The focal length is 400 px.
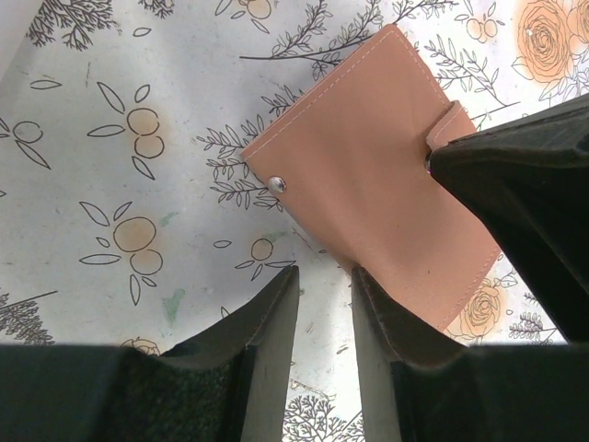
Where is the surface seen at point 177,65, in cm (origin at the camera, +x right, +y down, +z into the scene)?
(-3.9, -5.2, 13.6)

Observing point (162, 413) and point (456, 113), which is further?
point (456, 113)

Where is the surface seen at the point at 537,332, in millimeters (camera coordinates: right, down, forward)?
(130, 60, 200)

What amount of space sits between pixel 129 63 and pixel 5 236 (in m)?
0.064

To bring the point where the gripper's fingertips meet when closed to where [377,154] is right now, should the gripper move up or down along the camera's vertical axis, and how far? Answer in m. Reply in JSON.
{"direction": "up", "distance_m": 0.045}

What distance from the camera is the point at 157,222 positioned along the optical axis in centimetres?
13.6

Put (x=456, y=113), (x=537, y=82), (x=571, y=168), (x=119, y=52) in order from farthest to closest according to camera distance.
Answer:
(x=537, y=82) → (x=456, y=113) → (x=119, y=52) → (x=571, y=168)

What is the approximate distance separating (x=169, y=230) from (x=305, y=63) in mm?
79

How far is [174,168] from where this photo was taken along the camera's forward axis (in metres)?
0.137

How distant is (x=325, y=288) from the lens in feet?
0.518

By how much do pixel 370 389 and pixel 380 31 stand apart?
0.124m

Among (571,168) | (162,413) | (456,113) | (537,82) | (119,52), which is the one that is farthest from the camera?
(537,82)

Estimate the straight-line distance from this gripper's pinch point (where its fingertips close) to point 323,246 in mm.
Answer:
11

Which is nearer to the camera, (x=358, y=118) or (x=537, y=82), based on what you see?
(x=358, y=118)

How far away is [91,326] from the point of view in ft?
0.431

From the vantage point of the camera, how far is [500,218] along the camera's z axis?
121mm

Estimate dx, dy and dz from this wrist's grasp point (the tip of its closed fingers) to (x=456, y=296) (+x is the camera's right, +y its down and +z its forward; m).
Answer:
(0.056, 0.012, 0.013)

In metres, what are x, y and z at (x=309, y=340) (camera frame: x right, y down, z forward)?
(0.006, 0.047, 0.157)

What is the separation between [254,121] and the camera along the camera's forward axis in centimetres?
14.5

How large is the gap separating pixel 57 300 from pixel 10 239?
0.87 inches

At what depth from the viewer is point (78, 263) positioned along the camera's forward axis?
130 mm

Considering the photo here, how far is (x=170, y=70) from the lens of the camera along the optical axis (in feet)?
0.444

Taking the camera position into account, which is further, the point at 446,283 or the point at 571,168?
the point at 446,283

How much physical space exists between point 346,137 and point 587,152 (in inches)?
3.28

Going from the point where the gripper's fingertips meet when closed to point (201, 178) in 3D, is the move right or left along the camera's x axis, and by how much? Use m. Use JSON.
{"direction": "left", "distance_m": 0.044}

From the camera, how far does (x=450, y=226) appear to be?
0.157 meters

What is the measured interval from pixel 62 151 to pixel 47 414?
11.4 centimetres
